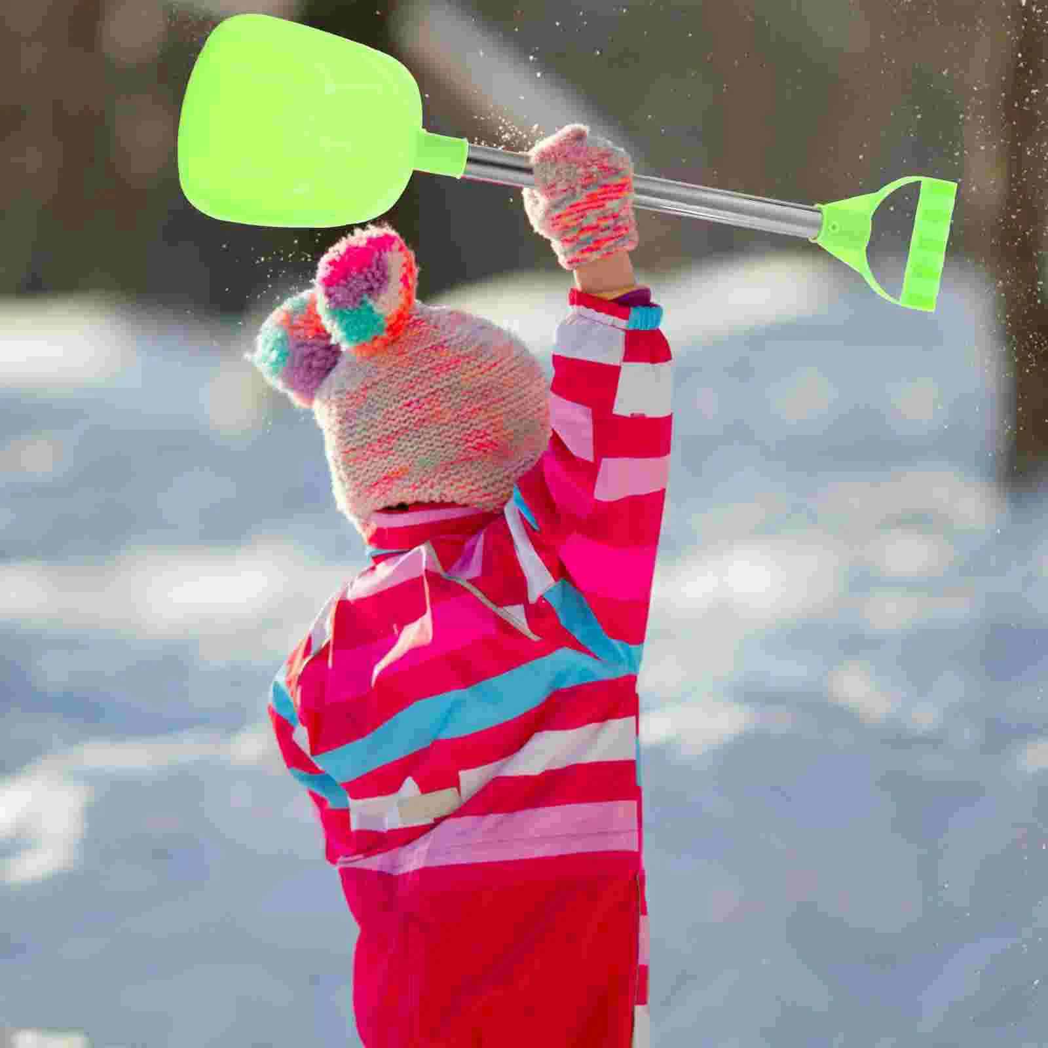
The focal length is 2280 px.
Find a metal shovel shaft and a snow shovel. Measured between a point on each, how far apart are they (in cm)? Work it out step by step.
Metal shovel shaft: at (667, 196), depth ≈ 185.2 cm
Snow shovel: at (372, 141), depth ≈ 186.4 cm
Difference across the image ≈ 24.5 cm
Depth difference = 186.4 - 185.2 = 1.2 cm
Straight-line distance = √(difference across the image² + depth difference²) = √(24.5² + 1.2²) = 24.5 cm
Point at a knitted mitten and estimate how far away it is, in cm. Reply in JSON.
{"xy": [581, 196], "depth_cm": 190.2}
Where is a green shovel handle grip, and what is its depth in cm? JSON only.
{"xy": [922, 240], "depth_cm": 189.0}
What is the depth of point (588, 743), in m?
2.053
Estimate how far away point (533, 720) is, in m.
2.051
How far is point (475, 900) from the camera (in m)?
2.045
